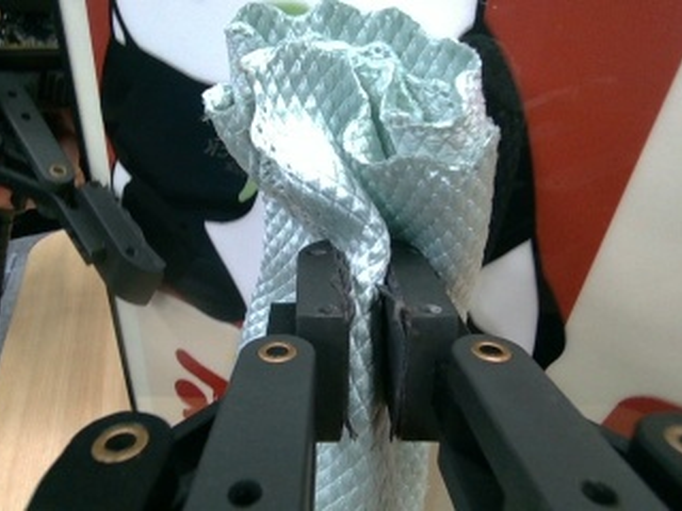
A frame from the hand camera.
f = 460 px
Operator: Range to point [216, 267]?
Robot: around 13.6 centimetres
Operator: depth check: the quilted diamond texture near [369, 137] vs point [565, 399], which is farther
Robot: the quilted diamond texture near [369, 137]
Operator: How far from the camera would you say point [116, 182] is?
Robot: around 14.4 centimetres
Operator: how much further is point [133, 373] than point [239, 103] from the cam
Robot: around 10.6 centimetres
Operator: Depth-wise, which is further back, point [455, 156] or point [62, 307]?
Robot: point [62, 307]
